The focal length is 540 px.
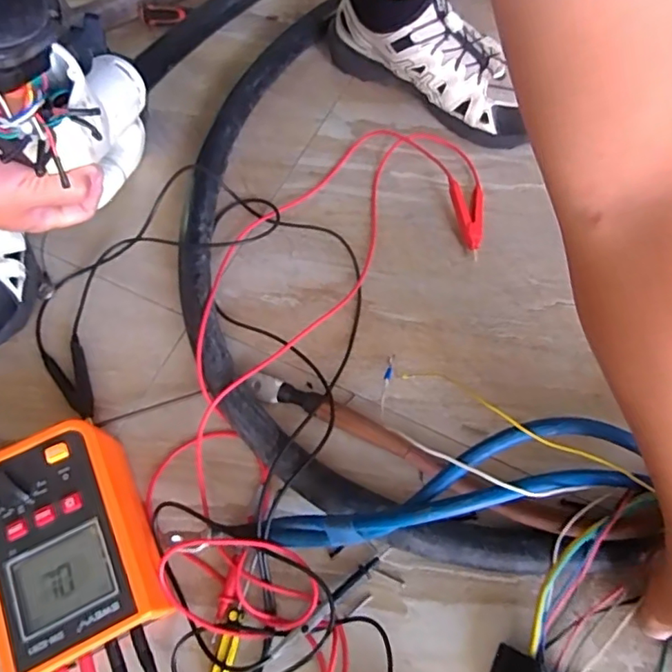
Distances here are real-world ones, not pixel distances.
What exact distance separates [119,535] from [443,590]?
9.64 inches

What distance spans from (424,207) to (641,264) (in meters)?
0.357

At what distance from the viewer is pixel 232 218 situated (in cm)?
57.6

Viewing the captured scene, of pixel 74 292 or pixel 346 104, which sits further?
pixel 346 104

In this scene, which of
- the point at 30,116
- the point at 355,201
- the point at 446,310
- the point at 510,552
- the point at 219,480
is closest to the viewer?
the point at 30,116

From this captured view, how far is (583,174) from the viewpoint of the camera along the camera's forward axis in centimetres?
21.3

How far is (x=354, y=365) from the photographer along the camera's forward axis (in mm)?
492

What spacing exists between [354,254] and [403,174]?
0.381 ft

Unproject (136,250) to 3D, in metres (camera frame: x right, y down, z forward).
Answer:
(-0.201, -0.087, 0.548)

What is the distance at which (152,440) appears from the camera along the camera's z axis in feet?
1.555

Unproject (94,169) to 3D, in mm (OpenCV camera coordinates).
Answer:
(-190, -131, 426)

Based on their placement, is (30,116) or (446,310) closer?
(30,116)

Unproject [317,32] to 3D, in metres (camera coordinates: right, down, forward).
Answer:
(-0.023, -0.374, 0.662)

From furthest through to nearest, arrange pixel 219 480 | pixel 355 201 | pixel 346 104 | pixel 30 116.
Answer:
pixel 346 104
pixel 355 201
pixel 219 480
pixel 30 116

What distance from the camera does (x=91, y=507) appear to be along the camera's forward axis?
1.294 ft

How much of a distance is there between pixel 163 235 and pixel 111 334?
0.358 ft

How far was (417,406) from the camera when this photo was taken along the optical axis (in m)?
0.475

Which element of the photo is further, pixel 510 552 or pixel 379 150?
pixel 379 150

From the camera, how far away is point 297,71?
2.155 ft

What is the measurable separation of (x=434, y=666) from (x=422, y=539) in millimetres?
93

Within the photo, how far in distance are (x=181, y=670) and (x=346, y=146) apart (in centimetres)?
51.6

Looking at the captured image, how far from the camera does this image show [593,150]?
0.657 feet

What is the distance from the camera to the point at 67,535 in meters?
0.390
